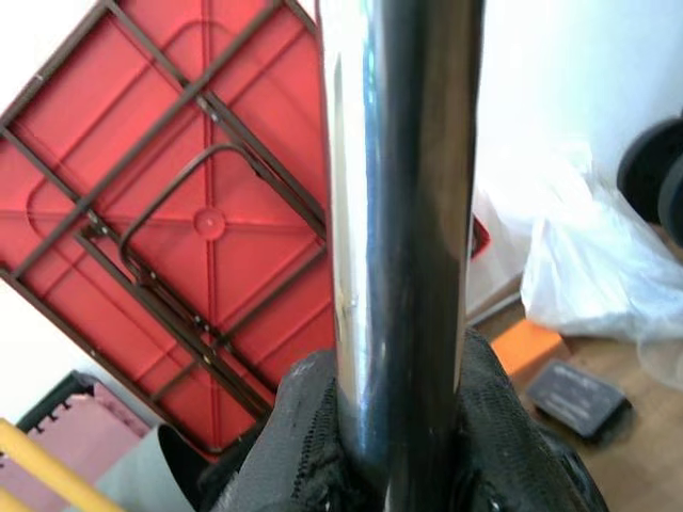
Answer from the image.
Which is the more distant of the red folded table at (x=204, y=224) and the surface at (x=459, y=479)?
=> The red folded table at (x=204, y=224).
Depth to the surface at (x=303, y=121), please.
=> 33.8 inches.
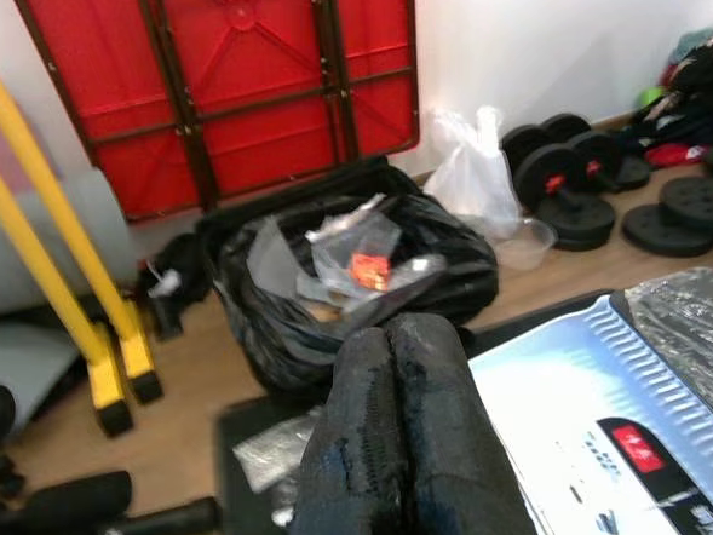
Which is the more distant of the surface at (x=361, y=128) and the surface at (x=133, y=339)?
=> The surface at (x=361, y=128).
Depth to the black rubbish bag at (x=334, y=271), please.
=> 38.2 inches.
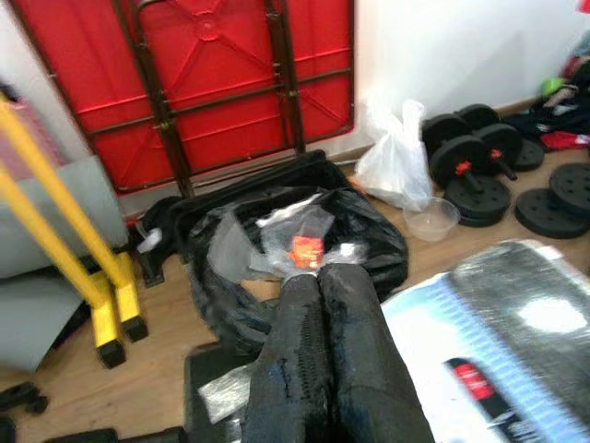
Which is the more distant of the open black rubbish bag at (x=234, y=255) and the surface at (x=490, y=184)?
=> The surface at (x=490, y=184).
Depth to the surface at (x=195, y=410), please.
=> 34.1 inches.
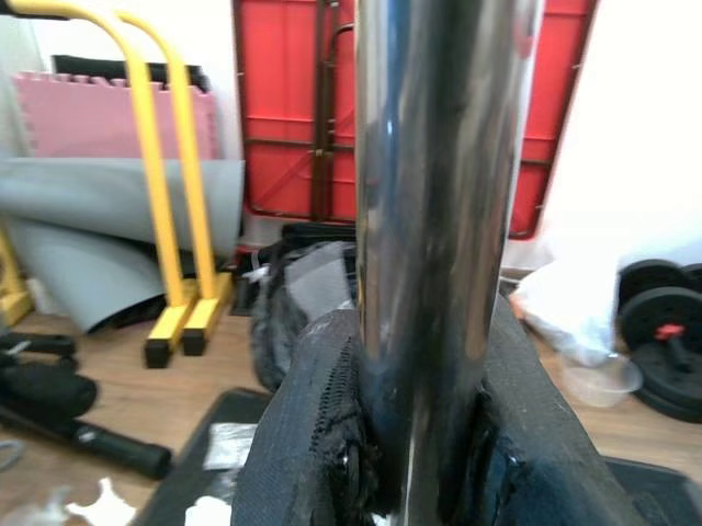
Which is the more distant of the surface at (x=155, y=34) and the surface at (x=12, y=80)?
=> The surface at (x=12, y=80).
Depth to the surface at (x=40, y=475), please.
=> 31.1 inches.
